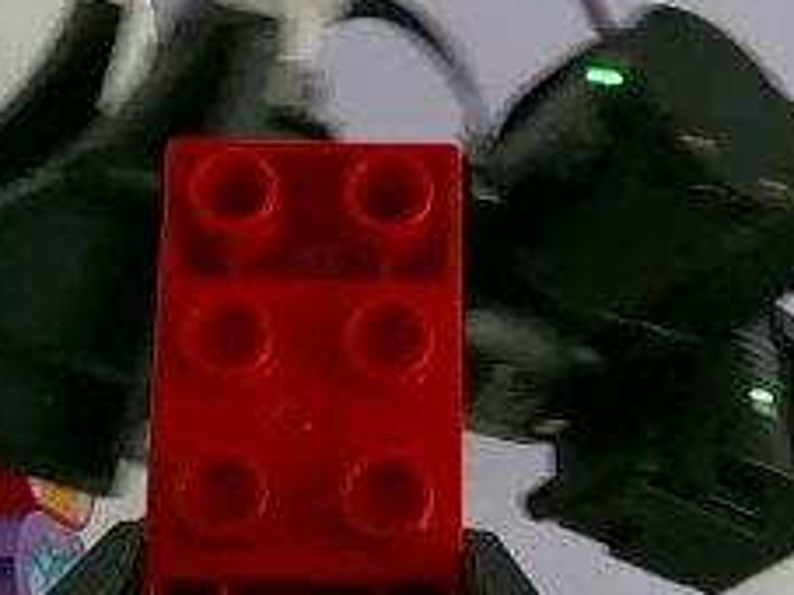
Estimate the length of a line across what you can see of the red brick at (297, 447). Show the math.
Physical size ≈ 3.1 cm
Edges: (150, 445), (464, 451)
Size in pixels = √((464 − 150)² + (451 − 445)²) = 314 px
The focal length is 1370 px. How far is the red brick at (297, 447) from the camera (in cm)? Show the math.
Distance from the camera = focal length × physical size ÷ size in pixels = 1370 × 3.1 ÷ 314 = 13.5 cm
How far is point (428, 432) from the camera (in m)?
0.135
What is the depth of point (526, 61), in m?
0.774
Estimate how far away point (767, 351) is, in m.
0.364
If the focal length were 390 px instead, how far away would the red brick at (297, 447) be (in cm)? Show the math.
Distance from the camera = focal length × physical size ÷ size in pixels = 390 × 3.1 ÷ 314 = 3.9 cm
